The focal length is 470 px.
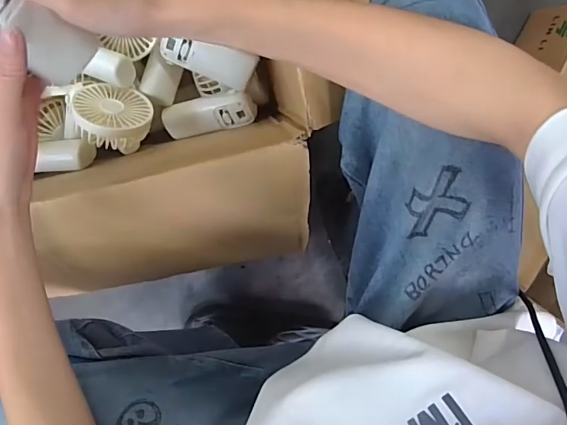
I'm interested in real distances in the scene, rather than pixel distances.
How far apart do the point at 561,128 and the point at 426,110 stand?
0.086 meters

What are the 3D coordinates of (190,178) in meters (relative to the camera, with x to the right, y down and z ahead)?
(-0.079, -0.028, 0.396)

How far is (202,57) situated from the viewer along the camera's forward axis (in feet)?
1.561

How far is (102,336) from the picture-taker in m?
0.424

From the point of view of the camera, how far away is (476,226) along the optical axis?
1.142 feet

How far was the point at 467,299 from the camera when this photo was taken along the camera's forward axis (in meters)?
0.374

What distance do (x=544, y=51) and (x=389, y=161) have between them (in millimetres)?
409

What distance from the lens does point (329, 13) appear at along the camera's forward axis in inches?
9.48

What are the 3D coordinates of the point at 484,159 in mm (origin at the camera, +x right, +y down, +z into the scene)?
(151, -37, 329)

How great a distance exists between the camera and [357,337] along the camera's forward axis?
349mm

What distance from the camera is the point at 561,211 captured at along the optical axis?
236 millimetres

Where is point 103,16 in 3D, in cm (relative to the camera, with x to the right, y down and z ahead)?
(-9.4, -10.0, 21.8)

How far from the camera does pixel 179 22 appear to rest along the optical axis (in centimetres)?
24.0

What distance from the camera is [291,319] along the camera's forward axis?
0.687 meters
